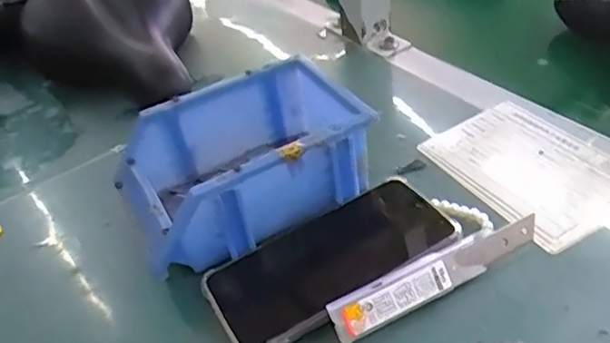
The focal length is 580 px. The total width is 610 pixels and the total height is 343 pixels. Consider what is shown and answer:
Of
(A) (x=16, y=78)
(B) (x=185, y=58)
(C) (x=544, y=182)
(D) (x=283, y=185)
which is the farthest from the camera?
(B) (x=185, y=58)

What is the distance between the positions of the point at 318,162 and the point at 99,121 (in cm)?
29.4

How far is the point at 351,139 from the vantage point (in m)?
0.406

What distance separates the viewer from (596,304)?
1.178 feet

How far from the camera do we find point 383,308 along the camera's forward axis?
358 mm

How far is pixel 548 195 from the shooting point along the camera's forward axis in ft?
1.430

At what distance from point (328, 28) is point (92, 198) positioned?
0.349 meters

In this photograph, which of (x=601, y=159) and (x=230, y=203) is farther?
(x=601, y=159)

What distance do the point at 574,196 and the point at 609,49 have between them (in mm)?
225

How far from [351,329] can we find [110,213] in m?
0.238

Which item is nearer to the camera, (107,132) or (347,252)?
(347,252)

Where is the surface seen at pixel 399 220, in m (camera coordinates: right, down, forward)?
(0.079, 0.041, 0.486)

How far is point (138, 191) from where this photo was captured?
43.2cm

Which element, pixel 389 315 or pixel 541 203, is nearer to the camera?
pixel 389 315

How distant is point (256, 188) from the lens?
388 mm

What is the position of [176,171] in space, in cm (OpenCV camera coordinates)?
(-10.6, 0.0, 48.0)

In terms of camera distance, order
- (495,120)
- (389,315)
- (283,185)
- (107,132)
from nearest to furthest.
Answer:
(389,315) < (283,185) < (495,120) < (107,132)

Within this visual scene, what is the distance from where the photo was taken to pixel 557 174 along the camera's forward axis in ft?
1.493

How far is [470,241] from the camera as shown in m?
0.385

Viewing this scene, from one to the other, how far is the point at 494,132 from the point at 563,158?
0.196ft

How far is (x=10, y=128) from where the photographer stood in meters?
0.627

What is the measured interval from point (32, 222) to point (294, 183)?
0.230 meters

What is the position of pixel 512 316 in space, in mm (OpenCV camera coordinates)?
(128, 89, 360)
